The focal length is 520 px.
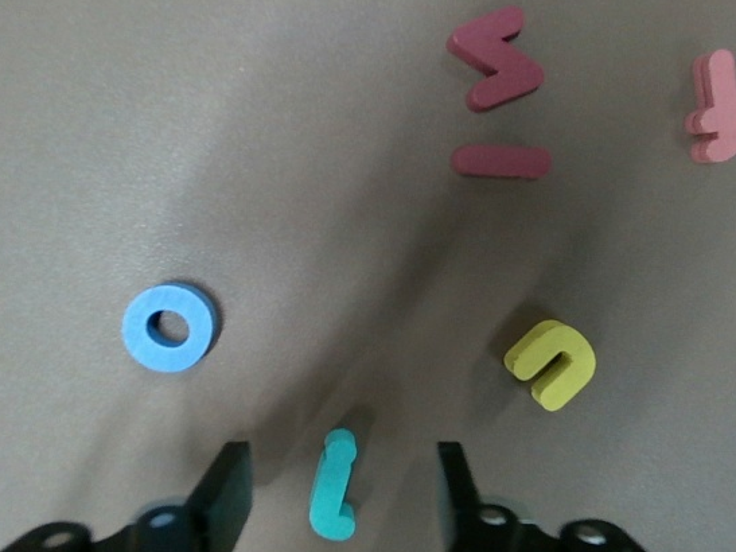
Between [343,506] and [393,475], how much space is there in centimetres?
1.8

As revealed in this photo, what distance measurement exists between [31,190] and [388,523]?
14.6cm

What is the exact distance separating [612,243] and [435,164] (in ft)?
0.209

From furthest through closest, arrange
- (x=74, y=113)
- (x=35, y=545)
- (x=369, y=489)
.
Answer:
(x=369, y=489)
(x=74, y=113)
(x=35, y=545)

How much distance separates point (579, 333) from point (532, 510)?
64 millimetres

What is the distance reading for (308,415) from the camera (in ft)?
0.528

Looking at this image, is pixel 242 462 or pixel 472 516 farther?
pixel 242 462

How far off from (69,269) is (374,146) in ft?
0.308

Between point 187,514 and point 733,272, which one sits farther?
point 733,272

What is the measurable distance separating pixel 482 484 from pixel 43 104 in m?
0.173

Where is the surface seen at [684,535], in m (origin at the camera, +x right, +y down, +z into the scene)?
(0.113, 0.092, 0.184)

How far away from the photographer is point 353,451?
157mm

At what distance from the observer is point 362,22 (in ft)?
0.486

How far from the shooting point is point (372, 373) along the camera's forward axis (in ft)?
0.531

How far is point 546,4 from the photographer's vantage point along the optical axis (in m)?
0.154

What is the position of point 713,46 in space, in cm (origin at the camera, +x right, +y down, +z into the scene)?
(11.0, -7.3, 16.2)

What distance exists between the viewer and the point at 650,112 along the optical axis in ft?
0.531

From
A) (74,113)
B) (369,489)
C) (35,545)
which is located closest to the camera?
(35,545)

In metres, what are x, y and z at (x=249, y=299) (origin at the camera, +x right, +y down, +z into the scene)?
(-0.035, 0.007, 0.154)

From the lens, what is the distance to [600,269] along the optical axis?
0.167 metres

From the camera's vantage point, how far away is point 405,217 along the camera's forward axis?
15.7 centimetres

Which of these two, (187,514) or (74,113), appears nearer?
(187,514)

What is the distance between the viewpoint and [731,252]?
172 millimetres
